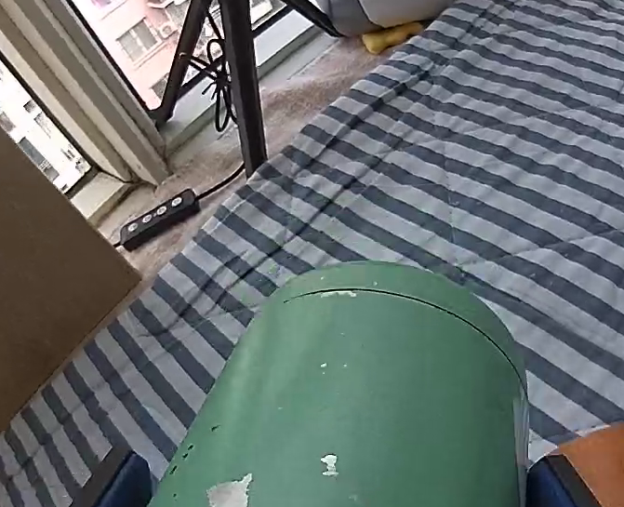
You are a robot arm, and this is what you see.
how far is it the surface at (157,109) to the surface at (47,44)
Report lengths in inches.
5.3 inches.
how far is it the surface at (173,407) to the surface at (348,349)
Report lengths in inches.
9.5 inches.
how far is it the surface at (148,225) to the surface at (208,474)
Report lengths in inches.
14.6 inches.
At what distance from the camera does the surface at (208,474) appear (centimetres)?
8.8 centimetres.
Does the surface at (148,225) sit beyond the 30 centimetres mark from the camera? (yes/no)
Yes.
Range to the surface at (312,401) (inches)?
3.7 inches.
